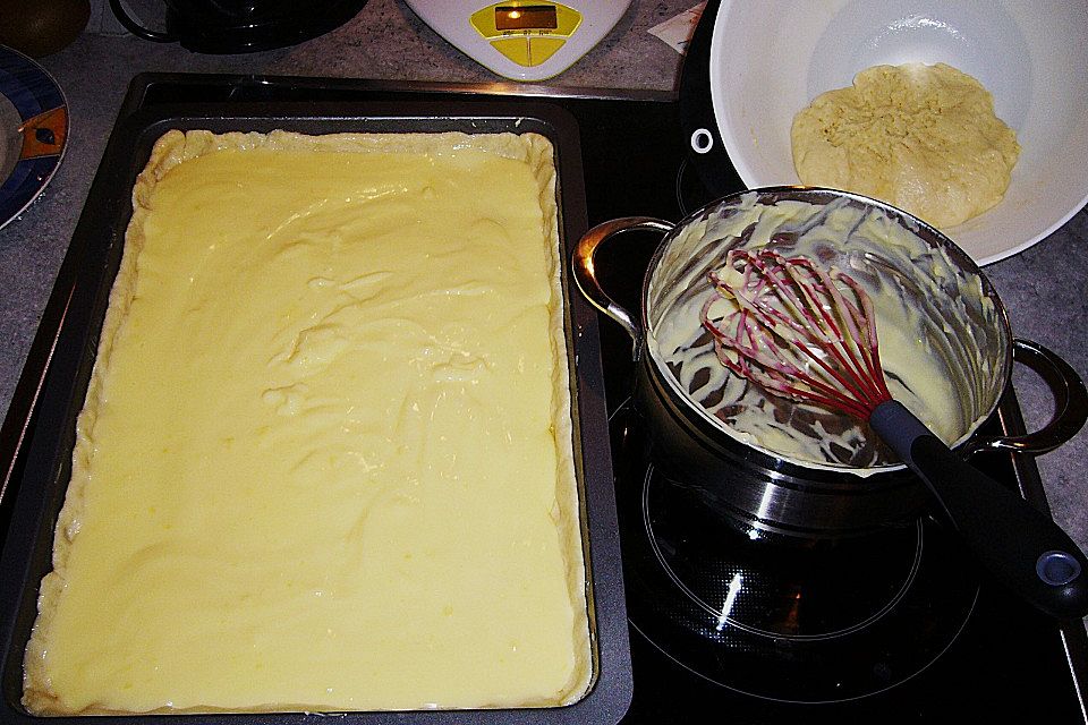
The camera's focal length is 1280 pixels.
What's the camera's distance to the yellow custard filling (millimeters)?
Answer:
718
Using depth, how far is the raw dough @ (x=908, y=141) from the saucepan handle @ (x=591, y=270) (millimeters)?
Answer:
245
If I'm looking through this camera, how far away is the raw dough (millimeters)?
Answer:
798
